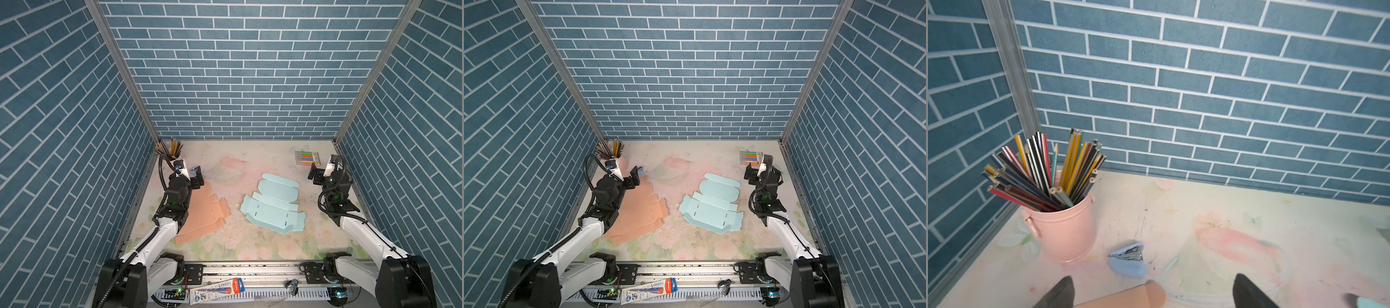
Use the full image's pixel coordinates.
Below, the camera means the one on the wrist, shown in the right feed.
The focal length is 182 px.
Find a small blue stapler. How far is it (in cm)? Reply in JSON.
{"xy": [1128, 261], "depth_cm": 29.8}
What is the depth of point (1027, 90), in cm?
43.7
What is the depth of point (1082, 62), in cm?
41.2
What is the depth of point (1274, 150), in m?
0.499
